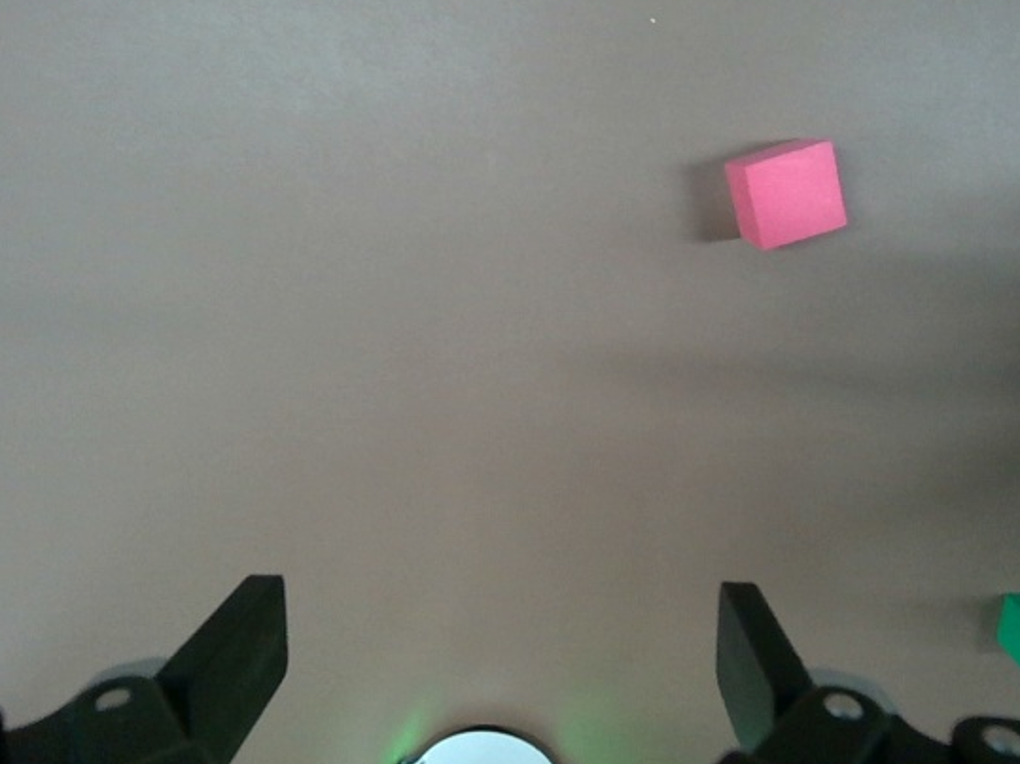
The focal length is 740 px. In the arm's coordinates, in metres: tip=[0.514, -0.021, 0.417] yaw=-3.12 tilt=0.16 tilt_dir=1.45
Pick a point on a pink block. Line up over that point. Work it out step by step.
Pink block: pixel (784, 186)
Spot straight below the gripper: (548, 293)
Gap right in the picture ≈ 0.162 m
Gap up in the picture ≈ 0.082 m
Picture right, in the arm's axes = (cos(yaw), sin(yaw)) = (cos(-3.12), sin(-3.12)) = (-1.000, -0.022)
Picture up, in the arm's axes = (-sin(yaw), cos(yaw)) = (0.022, -1.000)
Move = gap right * picture right + gap up * picture up = 0.162 * (-1.000, -0.022) + 0.082 * (0.022, -1.000) = (-0.160, -0.086) m
Target = tip + move = (0.514, -0.021) + (-0.160, -0.086) = (0.354, -0.107) m
Length of the move = sqrt((-0.160)^2 + (-0.086)^2) = 0.182 m
Lined up to begin with (within 0.02 m)? 0.182 >= 0.02, so no
